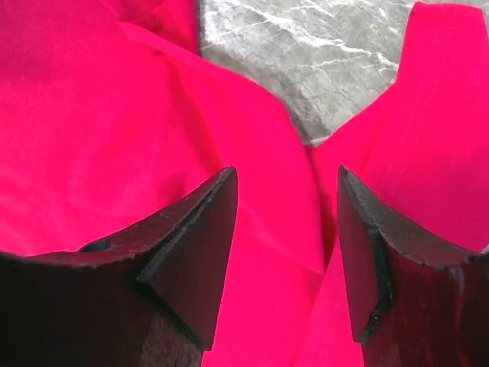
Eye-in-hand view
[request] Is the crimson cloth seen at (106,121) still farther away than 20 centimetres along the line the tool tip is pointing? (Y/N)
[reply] N
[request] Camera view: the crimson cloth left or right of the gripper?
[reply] left
